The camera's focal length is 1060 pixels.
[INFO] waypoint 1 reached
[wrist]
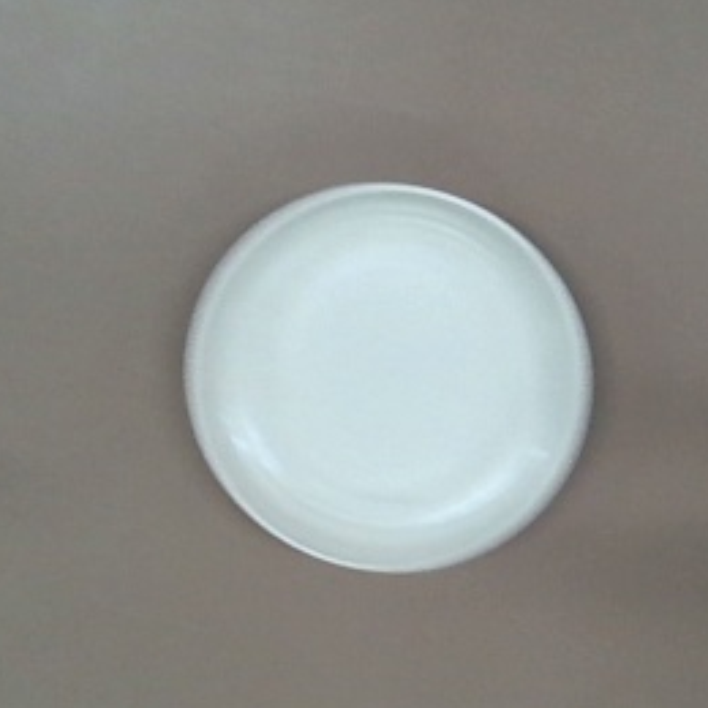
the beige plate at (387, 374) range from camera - 0.545 m
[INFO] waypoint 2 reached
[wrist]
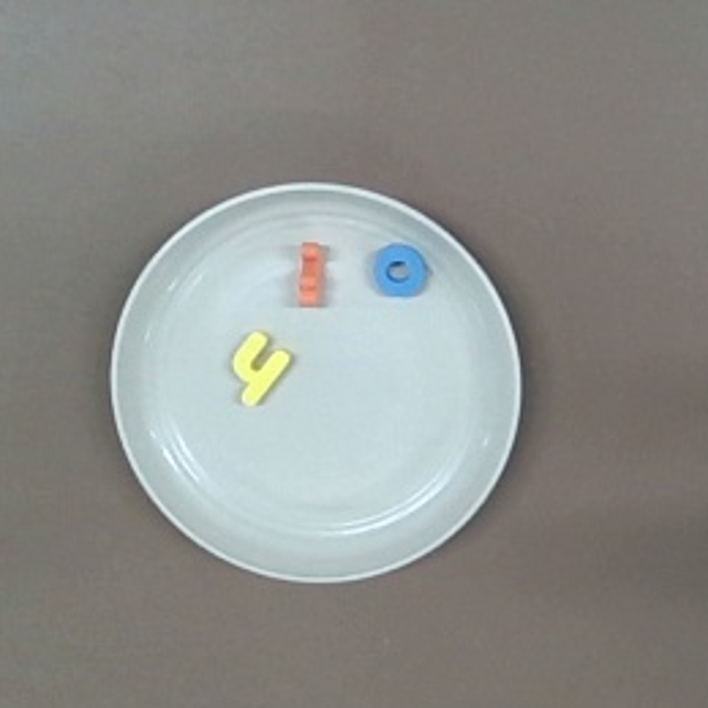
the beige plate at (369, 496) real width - 0.200 m
